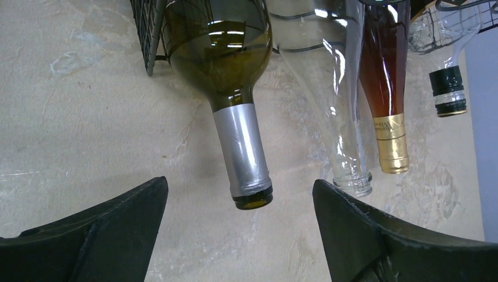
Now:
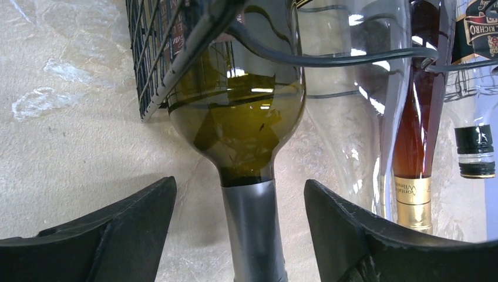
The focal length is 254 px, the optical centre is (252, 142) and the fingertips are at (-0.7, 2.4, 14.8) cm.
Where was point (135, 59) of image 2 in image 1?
[138, 25]
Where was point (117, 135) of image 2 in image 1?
[129, 87]
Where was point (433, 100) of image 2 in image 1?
[398, 43]
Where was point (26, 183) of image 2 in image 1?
[67, 123]
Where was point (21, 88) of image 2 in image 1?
[55, 52]
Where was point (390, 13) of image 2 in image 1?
out of view
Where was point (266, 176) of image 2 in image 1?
[246, 101]
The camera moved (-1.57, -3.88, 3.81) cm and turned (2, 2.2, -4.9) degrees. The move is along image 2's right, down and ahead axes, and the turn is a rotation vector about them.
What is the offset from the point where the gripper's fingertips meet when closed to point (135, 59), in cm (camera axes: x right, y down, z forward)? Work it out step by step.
Same point in image 1: (138, 25)
Lens distortion: small
With the camera's turn undone = (138, 25) rotated by (-2, -2.2, 4.9) degrees = (138, 24)
Disparity in y = 24 - 59 = -35 px
Pixels from centre = 24 - 142 = -118 px
Depth = (focal length · move down - pixels from centre · move ahead) / disparity = (254 · (-3.88) - (-118) · 3.81) / (-35) = (-985.52 - (-449.58)) / (-35) = -535.94 / (-35) = 15.3 cm
Right of the camera = (x - centre x) · depth / focal length = (135 - 252) · 15.3 / 254 = -7.0 cm
Down from the camera = (y - centre y) · depth / focal length = (59 - 142) · 15.3 / 254 = -5.0 cm
From the fingertips = (right, down, depth) - fingertips = (-7.0, -5.0, 15.3) - (-0.7, 2.4, 14.8) = (-6.3, -7.4, 0.5) cm
Between the fingers? no
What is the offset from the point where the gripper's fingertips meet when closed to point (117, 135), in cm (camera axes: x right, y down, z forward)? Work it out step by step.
Same point in image 1: (129, 87)
Lens distortion: small
With the camera's turn undone = (129, 87) rotated by (-2, -2.2, 4.9) degrees = (123, 84)
Disparity in y = 84 - 135 = -51 px
Pixels from centre = 84 - 142 = -58 px
Depth = (focal length · move down - pixels from centre · move ahead) / disparity = (254 · (-3.88) - (-58) · 3.81) / (-51) = (-985.52 - (-220.98)) / (-51) = -764.54 / (-51) = 15.0 cm
Right of the camera = (x - centre x) · depth / focal length = (117 - 252) · 15.0 / 254 = -8.0 cm
Down from the camera = (y - centre y) · depth / focal length = (135 - 142) · 15.0 / 254 = -0.4 cm
From the fingertips = (right, down, depth) - fingertips = (-8.0, -0.4, 15.0) - (-0.7, 2.4, 14.8) = (-7.3, -2.8, 0.2) cm
Between the fingers? no
